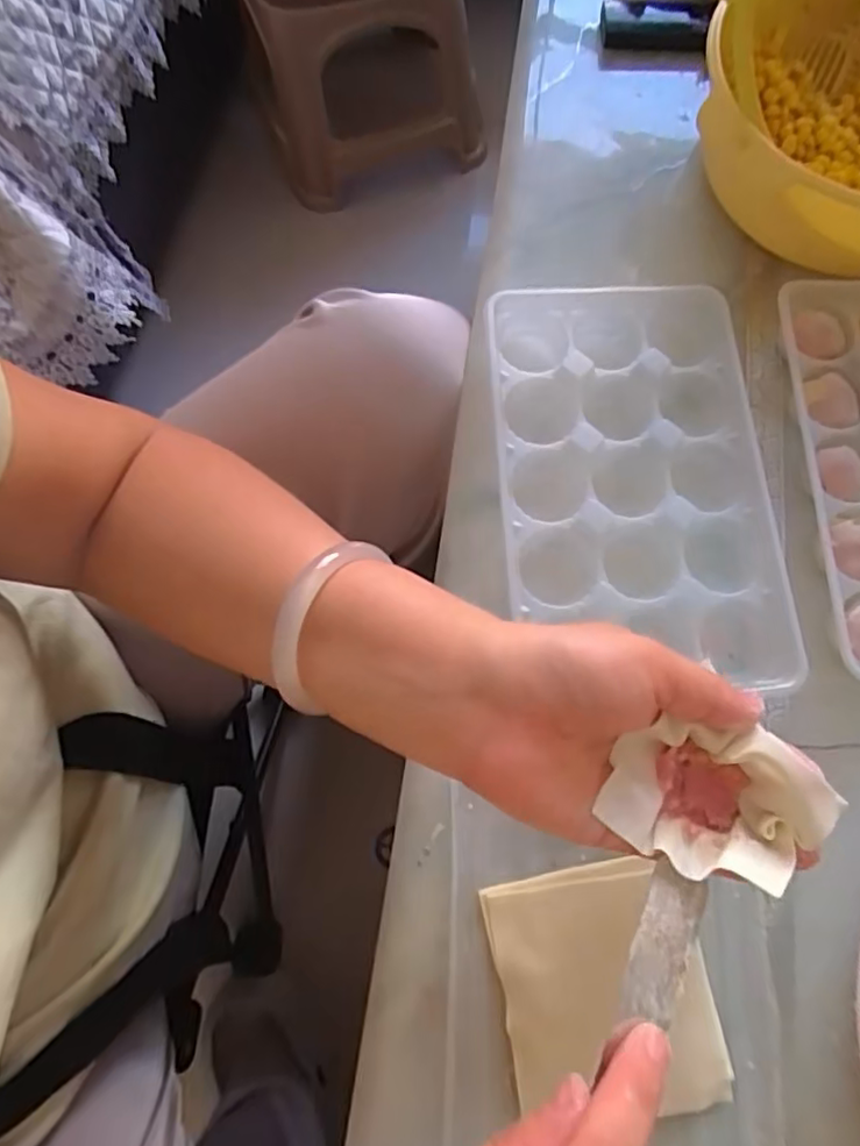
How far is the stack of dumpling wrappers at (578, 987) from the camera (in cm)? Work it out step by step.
Edges: (613, 858), (666, 1117)
Physical size ≈ 11.3 cm
Size in the image = √((666 - 613)² + (1117 - 858)²) = 264 px
Focal length ≈ 660 px
Depth = focal length · physical size / size in the image = 660 · 11.3 / 264 = 28.3 cm
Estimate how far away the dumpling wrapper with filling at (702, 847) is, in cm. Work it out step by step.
Edges: (615, 744), (818, 852)
Physical size ≈ 8.5 cm
Size in the image = √((818 - 615)² + (852 - 744)²) = 230 px
Depth = focal length · physical size / size in the image = 660 · 8.5 / 230 = 24.4 cm
